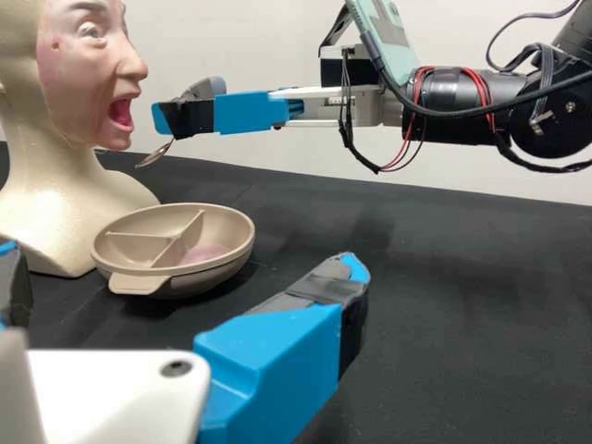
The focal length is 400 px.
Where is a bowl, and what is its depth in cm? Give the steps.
Location: (199, 268)
Edges: (92, 251), (251, 251)
Apparent size = 251 - 92 = 159 px
Actual size ≈ 16.7 cm
Depth = focal length × actual size / apparent size = 400 × 16.7 / 159 = 42.0 cm
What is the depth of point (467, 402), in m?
0.327
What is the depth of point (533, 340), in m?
0.385
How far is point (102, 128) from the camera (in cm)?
46.1
